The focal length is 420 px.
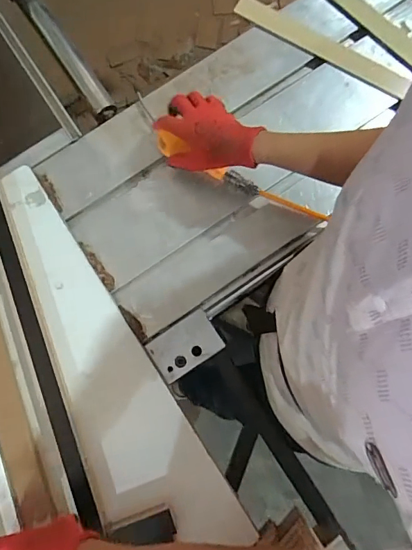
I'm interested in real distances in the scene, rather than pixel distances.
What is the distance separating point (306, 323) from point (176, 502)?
1.172 feet

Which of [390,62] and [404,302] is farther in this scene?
[390,62]

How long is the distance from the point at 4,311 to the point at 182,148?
1.248 feet

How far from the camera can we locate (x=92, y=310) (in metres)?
0.66

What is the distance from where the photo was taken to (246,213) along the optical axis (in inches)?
27.06

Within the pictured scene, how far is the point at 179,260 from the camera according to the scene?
68.0 cm

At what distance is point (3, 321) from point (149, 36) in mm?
1195

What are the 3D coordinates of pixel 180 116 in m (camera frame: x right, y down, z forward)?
(-0.040, -0.243, 0.610)

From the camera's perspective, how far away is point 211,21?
142.0 centimetres

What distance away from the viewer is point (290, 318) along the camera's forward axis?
48.6 centimetres

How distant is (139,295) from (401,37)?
61.5 centimetres

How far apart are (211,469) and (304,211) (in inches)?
16.39

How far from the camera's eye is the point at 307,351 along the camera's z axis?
44.5 cm

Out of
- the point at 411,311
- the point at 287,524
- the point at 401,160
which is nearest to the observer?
the point at 411,311

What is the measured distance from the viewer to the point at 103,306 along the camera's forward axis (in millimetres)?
658

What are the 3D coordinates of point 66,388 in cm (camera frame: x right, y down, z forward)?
(-21.7, 17.1, 64.3)

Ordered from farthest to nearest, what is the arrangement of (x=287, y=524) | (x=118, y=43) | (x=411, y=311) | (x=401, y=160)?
(x=118, y=43)
(x=287, y=524)
(x=401, y=160)
(x=411, y=311)

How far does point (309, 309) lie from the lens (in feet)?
1.45

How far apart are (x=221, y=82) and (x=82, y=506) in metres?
0.69

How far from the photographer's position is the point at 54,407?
0.64 m

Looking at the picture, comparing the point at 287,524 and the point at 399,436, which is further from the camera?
the point at 287,524

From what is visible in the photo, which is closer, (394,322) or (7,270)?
(394,322)

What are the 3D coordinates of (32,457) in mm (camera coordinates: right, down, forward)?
(-263, 271, 635)
